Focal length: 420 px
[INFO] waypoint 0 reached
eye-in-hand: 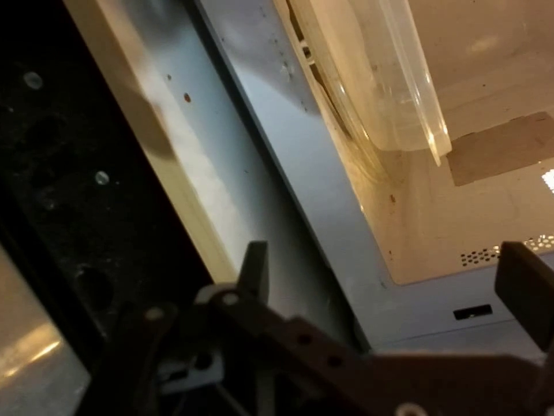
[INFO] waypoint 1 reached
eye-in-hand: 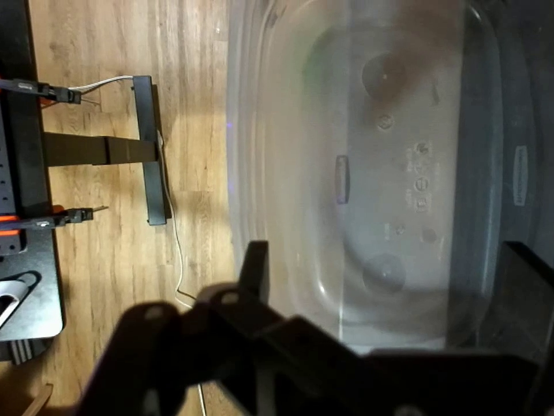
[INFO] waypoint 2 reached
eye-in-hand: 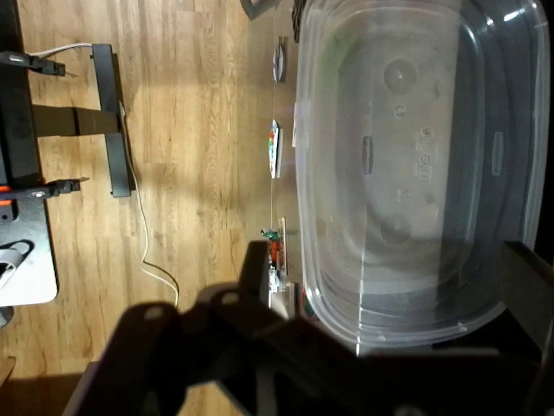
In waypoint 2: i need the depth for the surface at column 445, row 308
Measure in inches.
Roughly 12.1 inches.
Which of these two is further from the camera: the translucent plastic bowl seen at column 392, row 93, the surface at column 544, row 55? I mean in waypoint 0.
The surface at column 544, row 55.
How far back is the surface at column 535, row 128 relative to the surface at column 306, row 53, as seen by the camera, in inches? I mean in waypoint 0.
Roughly 5.4 inches.
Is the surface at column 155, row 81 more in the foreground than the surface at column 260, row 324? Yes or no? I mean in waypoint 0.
No.
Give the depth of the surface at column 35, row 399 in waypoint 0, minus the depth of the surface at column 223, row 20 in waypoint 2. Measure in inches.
-63.2 inches.
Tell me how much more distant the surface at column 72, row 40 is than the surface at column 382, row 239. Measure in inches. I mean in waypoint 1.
Roughly 59.8 inches.
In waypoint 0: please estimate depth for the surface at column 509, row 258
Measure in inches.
Roughly 5.7 inches.
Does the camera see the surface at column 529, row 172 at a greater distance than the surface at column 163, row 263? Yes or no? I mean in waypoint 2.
No.
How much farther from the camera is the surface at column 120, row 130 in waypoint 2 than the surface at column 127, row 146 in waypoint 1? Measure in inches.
15.7 inches.
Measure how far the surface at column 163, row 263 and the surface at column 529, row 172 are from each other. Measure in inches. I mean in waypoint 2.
Roughly 70.7 inches.
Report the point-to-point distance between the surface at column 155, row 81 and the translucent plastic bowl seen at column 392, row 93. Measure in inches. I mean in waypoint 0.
Roughly 5.6 inches.
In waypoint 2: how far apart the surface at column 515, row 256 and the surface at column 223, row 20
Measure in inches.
Roughly 73.7 inches.
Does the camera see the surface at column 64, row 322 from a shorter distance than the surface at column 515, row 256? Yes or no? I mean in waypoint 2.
No.
